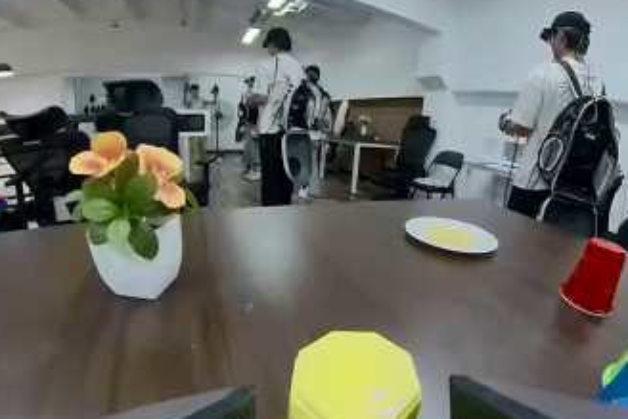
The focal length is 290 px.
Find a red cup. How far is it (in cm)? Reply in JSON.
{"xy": [588, 291], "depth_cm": 28.2}
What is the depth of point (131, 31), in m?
3.456
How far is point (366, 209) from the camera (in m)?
0.588
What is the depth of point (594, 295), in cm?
27.8
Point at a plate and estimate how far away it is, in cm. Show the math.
Location: (441, 232)
Edge pixels: (404, 226), (496, 244)
Apparent size = √((496 − 404)² + (244 − 226)²) = 94 px
Physical size ≈ 15.5 cm
Depth = focal length × physical size / apparent size = 290 × 15.5 / 94 = 47.8 cm
